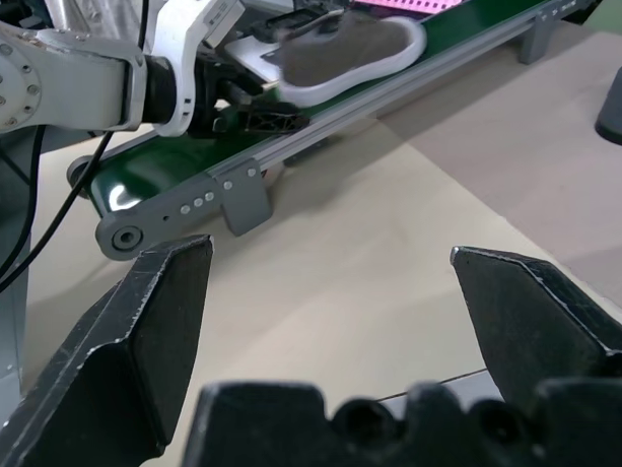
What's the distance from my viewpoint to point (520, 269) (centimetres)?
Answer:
Approx. 7.6 centimetres.
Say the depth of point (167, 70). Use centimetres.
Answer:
Approx. 28.6 centimetres.
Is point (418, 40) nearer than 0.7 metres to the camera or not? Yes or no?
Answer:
Yes.
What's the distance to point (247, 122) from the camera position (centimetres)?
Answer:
Approx. 32.4 centimetres.
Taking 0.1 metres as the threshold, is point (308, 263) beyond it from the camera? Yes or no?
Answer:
Yes.
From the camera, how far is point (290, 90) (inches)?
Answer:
Approx. 14.5 inches.
